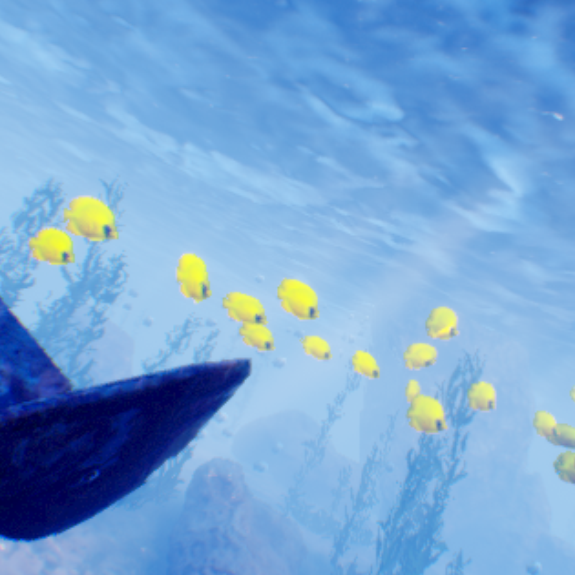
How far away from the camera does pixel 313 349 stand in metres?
9.03

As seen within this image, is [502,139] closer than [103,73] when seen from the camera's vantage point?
Yes

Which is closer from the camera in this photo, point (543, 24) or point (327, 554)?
point (543, 24)

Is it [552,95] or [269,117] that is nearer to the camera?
[552,95]

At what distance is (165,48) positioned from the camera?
19.3 meters

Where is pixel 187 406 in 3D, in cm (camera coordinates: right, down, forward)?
(-67, 83, 434)

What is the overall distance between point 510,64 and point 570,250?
962cm

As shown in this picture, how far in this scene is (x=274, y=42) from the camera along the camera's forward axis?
1599cm

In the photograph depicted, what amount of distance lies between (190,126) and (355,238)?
9504mm

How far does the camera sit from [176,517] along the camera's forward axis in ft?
58.8

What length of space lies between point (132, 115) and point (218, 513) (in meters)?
17.8

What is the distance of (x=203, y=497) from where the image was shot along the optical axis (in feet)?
58.8

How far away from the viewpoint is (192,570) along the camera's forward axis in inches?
544

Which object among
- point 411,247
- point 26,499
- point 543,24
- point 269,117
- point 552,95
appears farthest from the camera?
point 411,247

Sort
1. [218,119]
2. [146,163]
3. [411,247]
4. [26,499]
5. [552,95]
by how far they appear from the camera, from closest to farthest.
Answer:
1. [26,499]
2. [552,95]
3. [218,119]
4. [411,247]
5. [146,163]

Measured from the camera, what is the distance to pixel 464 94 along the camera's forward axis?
46.2 feet

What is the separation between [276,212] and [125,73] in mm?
10682

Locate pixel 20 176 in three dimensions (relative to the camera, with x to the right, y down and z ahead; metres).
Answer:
(-22.01, -9.58, 53.40)

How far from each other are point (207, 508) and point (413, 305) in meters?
20.2

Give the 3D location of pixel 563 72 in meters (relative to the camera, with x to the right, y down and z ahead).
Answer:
(5.98, -4.67, 11.73)

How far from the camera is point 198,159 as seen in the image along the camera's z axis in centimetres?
2839

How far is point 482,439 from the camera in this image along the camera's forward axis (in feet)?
105

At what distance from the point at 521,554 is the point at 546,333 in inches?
444
